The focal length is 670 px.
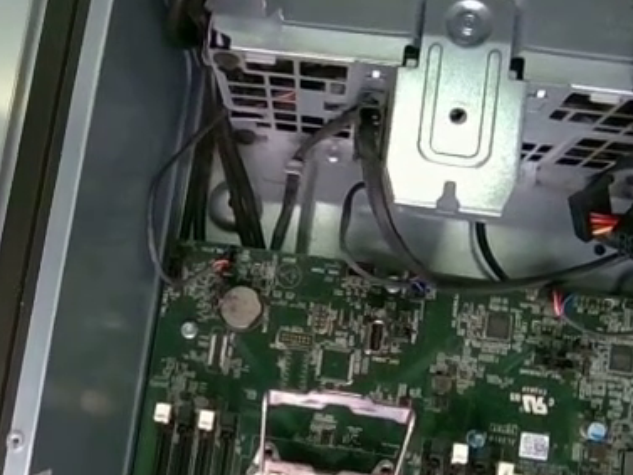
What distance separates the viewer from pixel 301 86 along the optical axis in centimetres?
28.8

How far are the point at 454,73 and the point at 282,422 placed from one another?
0.171 m

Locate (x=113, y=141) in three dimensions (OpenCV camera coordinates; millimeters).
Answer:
(-68, -32, 220)

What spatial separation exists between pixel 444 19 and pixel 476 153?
53mm

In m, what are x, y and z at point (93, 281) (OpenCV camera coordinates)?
(-0.076, 0.015, 0.220)

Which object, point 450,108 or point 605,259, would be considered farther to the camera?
point 605,259

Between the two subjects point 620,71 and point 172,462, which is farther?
point 172,462

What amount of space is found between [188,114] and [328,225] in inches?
3.53

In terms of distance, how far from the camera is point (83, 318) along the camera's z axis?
0.704ft

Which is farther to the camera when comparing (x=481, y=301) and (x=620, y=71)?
(x=481, y=301)

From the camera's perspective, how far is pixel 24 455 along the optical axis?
163 millimetres

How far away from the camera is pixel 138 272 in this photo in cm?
28.5

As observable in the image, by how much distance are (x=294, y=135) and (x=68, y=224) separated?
0.185 metres

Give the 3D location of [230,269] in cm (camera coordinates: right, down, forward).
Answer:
(-4.2, 1.6, 32.3)

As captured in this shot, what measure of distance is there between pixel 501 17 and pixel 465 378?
158mm

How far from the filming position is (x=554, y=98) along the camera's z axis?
26.9cm

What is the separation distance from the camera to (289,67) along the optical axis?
0.273 m

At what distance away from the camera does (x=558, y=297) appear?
0.305 m

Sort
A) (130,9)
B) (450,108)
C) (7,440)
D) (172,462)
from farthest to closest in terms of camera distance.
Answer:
1. (172,462)
2. (450,108)
3. (130,9)
4. (7,440)

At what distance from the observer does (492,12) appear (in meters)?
0.261

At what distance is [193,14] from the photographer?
27.0 cm

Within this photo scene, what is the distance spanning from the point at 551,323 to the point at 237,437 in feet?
0.520

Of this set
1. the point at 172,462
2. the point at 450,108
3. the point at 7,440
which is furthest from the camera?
the point at 172,462
